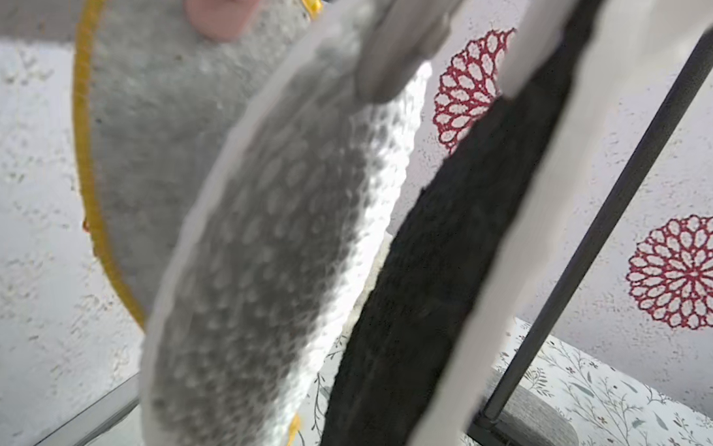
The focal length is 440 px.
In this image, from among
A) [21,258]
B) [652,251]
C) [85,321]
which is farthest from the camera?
[652,251]

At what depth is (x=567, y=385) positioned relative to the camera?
554 mm

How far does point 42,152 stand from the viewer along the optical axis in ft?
0.795

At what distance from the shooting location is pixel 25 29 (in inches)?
8.37

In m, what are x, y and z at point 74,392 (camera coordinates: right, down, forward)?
(-0.216, 0.122, 0.326)

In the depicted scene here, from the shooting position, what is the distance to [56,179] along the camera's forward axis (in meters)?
0.255

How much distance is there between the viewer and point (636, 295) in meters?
0.725

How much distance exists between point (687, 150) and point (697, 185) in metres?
0.051

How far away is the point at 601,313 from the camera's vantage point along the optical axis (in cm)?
75.4

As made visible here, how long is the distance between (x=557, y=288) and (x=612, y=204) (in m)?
0.090

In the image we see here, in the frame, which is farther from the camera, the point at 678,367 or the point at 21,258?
the point at 678,367

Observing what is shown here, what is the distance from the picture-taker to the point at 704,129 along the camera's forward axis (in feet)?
2.110

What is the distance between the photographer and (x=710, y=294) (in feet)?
2.227

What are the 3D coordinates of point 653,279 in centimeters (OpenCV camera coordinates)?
(48.0, 8.7, 70.8)

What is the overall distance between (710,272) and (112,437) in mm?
815

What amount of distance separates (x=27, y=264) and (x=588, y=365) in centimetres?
64.3

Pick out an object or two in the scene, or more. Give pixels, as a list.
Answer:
- hanging black insole (435, 307)
